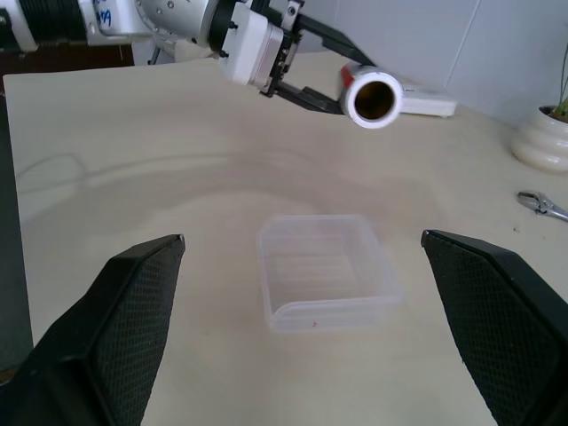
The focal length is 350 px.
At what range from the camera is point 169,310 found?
0.298 feet

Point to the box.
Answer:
[327, 282]

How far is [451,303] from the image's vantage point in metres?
0.088

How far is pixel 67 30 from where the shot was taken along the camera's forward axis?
269 millimetres

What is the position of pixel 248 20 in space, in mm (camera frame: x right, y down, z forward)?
(-23, -135, 247)

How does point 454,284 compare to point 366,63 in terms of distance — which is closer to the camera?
point 454,284

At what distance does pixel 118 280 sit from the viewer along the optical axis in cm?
6.9

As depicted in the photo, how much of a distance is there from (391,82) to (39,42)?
271mm

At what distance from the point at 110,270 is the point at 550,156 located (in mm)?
671

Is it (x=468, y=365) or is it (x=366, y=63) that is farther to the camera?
(x=366, y=63)

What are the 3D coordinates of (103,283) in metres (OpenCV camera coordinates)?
(-0.035, 0.014, 0.068)

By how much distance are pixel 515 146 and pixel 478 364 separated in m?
0.625

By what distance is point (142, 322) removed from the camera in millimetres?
71

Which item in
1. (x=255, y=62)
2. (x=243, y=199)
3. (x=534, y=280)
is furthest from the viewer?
(x=243, y=199)

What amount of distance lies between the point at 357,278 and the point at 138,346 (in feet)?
0.975

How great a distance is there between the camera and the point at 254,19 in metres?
0.246

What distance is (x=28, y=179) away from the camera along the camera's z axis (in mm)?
421

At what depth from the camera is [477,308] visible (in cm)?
7.6
